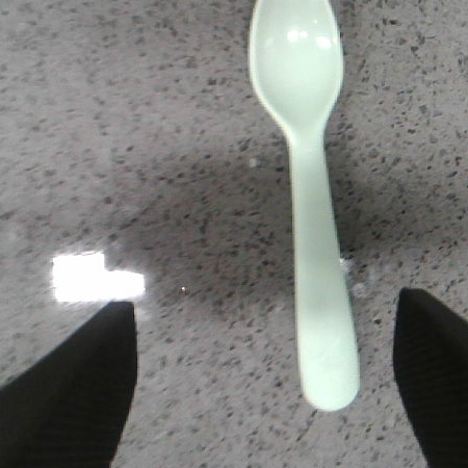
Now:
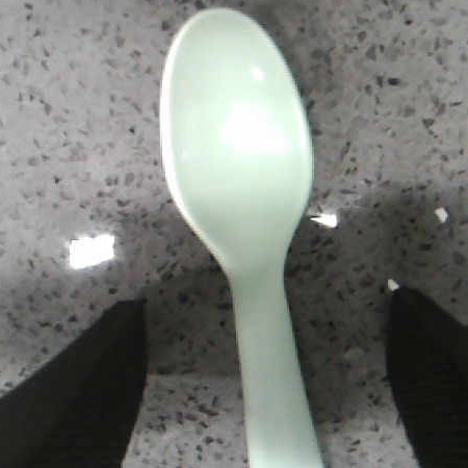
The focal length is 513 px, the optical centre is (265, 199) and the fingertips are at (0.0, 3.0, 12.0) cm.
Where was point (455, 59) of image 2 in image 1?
[430, 9]
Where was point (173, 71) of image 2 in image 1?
[261, 3]
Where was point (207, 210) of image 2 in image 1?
[276, 95]
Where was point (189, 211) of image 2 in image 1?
[263, 94]
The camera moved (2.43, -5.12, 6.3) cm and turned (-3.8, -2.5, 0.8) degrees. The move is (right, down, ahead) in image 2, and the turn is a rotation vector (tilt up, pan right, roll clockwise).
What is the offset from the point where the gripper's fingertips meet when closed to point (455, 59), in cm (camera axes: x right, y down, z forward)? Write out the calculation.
Match in image 1: (430, 9)
Lens distortion: small
Corrected for the turn = (430, 9) rotated by (3.8, 2.5, -0.8) degrees = (457, -37)
Disparity in y = -37 - 59 = -96 px
Pixels from centre = -37 - 199 = -236 px
Depth = (focal length × move down - pixels from centre × move ahead) / disparity = (513 × (-5.12) - (-236) × 6.3) / (-96) = (-2626.56 - (-1486.8)) / (-96) = -1139.76 / (-96) = 11.9 cm
Right of the camera = (x - centre x) × depth / focal length = (455 - 265) × 11.9 / 513 = 4.4 cm
Down from the camera = (y - centre y) × depth / focal length = (59 - 199) × 11.9 / 513 = -3.2 cm
From the fingertips = (right, down, depth) - fingertips = (4.4, -3.2, 11.9) - (0.0, 3.0, 12.0) = (4.4, -6.2, -0.1) cm
Between the fingers? no
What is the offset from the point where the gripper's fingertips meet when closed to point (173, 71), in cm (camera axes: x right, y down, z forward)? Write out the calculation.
Match in image 1: (261, 3)
Lens distortion: small
Corrected for the turn = (261, 3) rotated by (3.8, 2.5, -0.8) degrees = (281, -37)
Disparity in x = 281 - 173 = 108 px
Pixels from centre = 281 - 265 = 16 px
Depth = (focal length × move right - pixels from centre × move ahead) / disparity = (513 × 2.43 - 16 × 6.3) / 108 = (1246.59 - 100.8) / 108 = 1145.79 / 108 = 10.6 cm
Right of the camera = (x - centre x) × depth / focal length = (173 - 265) × 10.6 / 513 = -1.9 cm
Down from the camera = (y - centre y) × depth / focal length = (71 - 199) × 10.6 / 513 = -2.6 cm
From the fingertips = (right, down, depth) - fingertips = (-1.9, -2.6, 10.6) - (0.0, 3.0, 12.0) = (-1.9, -5.6, -1.4) cm
Between the fingers? no
